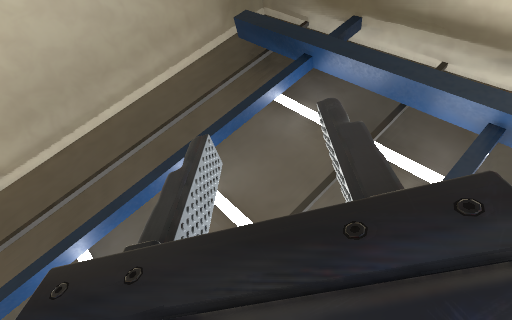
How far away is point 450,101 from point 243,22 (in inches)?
135.79

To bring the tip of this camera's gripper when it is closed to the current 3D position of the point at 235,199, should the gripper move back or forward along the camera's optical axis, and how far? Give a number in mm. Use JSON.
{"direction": "forward", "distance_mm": 3554}

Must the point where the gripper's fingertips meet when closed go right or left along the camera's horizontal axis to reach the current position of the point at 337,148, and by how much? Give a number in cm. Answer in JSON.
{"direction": "right", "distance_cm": 2.4}

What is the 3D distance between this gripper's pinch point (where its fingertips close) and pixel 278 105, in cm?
454.2

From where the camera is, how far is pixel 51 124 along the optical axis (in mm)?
4697

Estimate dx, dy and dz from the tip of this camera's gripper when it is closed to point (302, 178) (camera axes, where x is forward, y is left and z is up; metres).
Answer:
(3.549, -0.566, -0.240)

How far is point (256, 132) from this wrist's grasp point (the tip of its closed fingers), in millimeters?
4210

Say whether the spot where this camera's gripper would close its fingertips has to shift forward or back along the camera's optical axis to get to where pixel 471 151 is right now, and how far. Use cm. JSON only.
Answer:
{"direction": "forward", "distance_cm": 278.8}

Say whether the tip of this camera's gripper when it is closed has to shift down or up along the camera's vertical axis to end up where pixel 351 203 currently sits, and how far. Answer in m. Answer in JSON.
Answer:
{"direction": "down", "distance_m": 0.023}

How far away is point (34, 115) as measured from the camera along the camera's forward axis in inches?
176.31

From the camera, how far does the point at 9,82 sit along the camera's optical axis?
4.084 m

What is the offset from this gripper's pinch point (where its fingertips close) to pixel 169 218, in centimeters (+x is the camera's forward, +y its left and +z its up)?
(-5.1, 3.5, -3.3)

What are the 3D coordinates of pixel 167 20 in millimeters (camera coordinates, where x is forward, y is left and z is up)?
(5130, 1506, 2374)

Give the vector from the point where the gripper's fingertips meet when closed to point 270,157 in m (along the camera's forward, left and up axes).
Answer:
(3.854, -0.187, 0.020)

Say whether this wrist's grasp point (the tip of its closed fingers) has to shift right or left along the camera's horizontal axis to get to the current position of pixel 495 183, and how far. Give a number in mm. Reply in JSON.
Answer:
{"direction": "right", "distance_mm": 41}

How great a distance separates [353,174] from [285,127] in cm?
424.5

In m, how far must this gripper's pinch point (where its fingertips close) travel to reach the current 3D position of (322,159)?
3.760

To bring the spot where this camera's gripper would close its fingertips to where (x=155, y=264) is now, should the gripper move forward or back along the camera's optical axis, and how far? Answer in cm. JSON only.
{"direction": "back", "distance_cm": 8.5}

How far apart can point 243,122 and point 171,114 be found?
5.059 ft

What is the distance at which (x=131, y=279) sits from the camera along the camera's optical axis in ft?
0.224
